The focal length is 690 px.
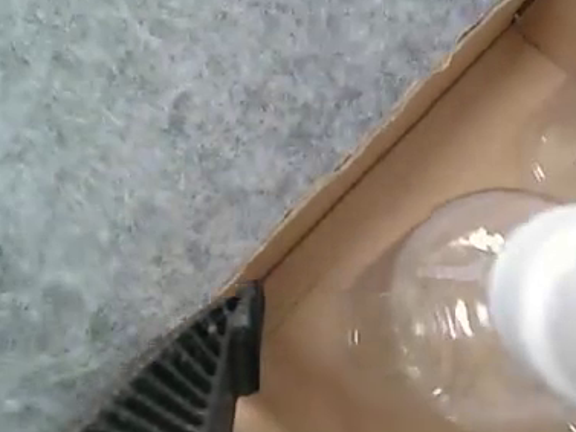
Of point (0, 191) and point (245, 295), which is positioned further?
point (0, 191)

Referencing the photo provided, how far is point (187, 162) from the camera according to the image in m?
0.24

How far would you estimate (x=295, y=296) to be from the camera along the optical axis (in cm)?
24.6

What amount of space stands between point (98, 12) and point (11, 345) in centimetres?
11.9

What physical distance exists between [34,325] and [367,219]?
0.383 ft

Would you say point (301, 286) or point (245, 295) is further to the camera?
point (301, 286)

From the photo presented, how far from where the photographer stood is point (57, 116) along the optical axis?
237 millimetres

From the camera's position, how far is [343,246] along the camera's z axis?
25.2 centimetres

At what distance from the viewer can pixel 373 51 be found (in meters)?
0.26

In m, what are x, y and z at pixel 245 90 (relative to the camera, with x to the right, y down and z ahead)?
(-0.016, -0.046, 0.252)

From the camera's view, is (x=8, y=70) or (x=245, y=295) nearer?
(x=245, y=295)

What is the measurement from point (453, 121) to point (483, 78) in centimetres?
2.3

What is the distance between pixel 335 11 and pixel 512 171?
9.4cm

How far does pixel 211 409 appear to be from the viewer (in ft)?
0.34

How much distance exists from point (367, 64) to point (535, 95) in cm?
7.1

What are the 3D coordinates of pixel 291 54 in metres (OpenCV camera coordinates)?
(0.001, -0.061, 0.259)

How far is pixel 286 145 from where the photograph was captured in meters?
0.25

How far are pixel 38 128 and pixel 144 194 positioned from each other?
1.58 inches

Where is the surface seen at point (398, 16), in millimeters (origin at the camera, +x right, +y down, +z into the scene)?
(44, -80, 269)

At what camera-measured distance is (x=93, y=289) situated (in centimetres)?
22.0

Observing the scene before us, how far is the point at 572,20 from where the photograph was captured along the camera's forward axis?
0.26 meters
